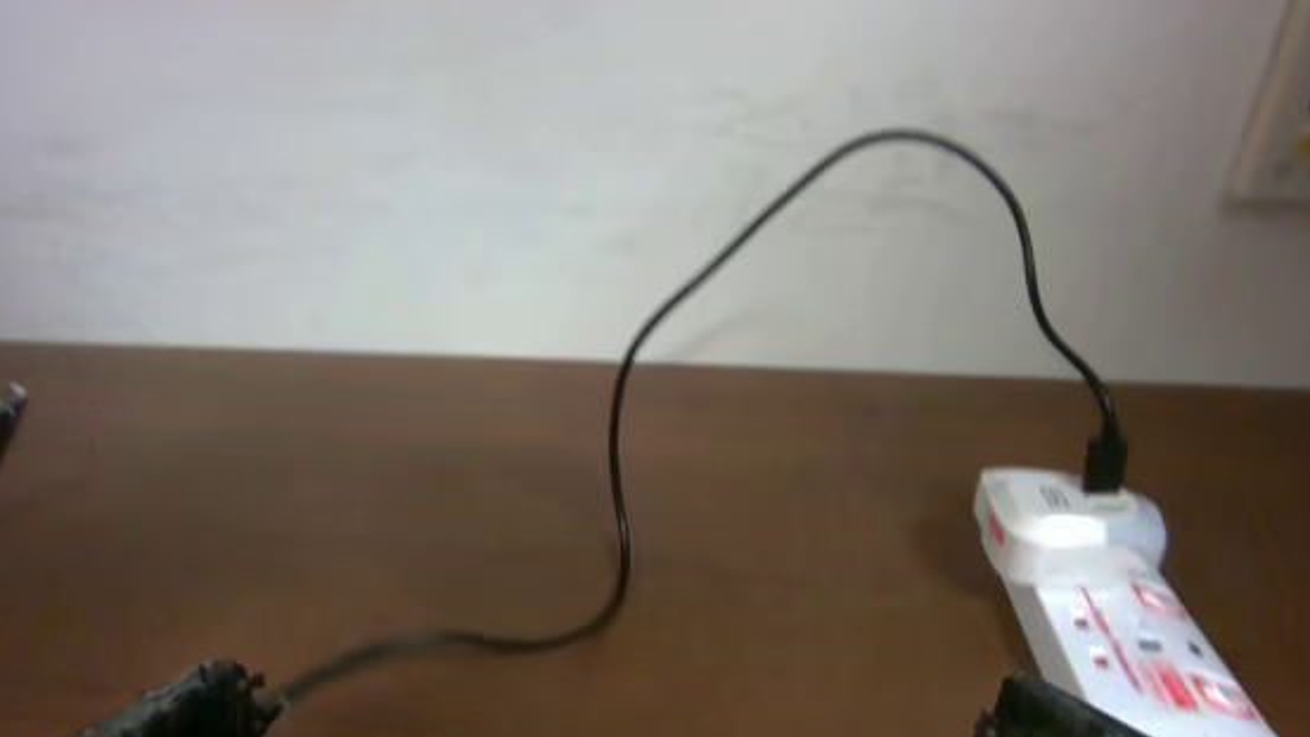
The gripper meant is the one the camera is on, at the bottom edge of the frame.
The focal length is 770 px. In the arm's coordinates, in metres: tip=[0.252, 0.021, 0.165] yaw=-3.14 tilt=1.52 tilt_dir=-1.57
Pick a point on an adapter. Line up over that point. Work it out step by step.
Adapter: at (1055, 524)
Spot straight below the gripper: below the image
Error right in the image ≈ 0.181 m
Error up in the image ≈ 0.209 m
Image right, in the arm's axes = (cos(yaw), sin(yaw)) = (cos(-3.14), sin(-3.14)) = (-1.000, -0.002)
Image up, in the arm's axes = (-sin(yaw), cos(yaw)) = (0.002, -1.000)
Move = error right · image right + error up · image up = 0.181 · (-1.000, -0.002) + 0.209 · (0.002, -1.000) = (-0.181, -0.209) m
New position = tip + move = (0.252, 0.021) + (-0.181, -0.209) = (0.071, -0.188) m
Distance to move = √((-0.181)² + (-0.209)²) = 0.276 m
Already lined up (within 0.02 m)? 0.276 ≥ 0.02, so no
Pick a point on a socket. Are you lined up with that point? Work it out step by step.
Socket: at (1135, 652)
Spot straight below the gripper: below the image
Error right in the image ≈ 0.191 m
Error up in the image ≈ 0.154 m
Image right, in the arm's axes = (cos(yaw), sin(yaw)) = (cos(-3.14), sin(-3.14)) = (-1.000, -0.002)
Image up, in the arm's axes = (-sin(yaw), cos(yaw)) = (0.002, -1.000)
Move = error right · image right + error up · image up = 0.191 · (-1.000, -0.002) + 0.154 · (0.002, -1.000) = (-0.191, -0.154) m
New position = tip + move = (0.252, 0.021) + (-0.191, -0.154) = (0.061, -0.133) m
Distance to move = √((-0.191)² + (-0.154)²) = 0.245 m
Lined up (within 0.02 m)? 0.245 ≥ 0.02, so no
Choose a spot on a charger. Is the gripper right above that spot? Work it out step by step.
Charger: at (617, 477)
Spot straight below the gripper: below the image
Error right in the image ≈ -0.014 m
Error up in the image ≈ 0.339 m
Image right, in the arm's axes = (cos(yaw), sin(yaw)) = (cos(-3.14), sin(-3.14)) = (-1.000, -0.002)
Image up, in the arm's axes = (-sin(yaw), cos(yaw)) = (0.002, -1.000)
Move = error right · image right + error up · image up = -0.014 · (-1.000, -0.002) + 0.339 · (0.002, -1.000) = (0.015, -0.339) m
New position = tip + move = (0.252, 0.021) + (0.015, -0.339) = (0.267, -0.318) m
Distance to move = √(0.015² + (-0.339)²) = 0.339 m
Lined up (within 0.02 m)? 0.339 ≥ 0.02, so no
